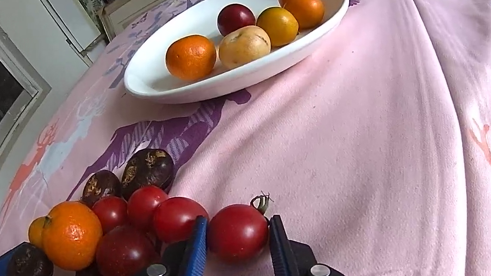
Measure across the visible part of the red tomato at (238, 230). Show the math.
Actual span ≈ 2.7 cm
Edge pixels: (238, 204), (238, 262)
Span in the image = 262 - 204 = 58 px
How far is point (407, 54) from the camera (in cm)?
15.9
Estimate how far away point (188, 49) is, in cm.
20.6
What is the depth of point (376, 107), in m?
0.145
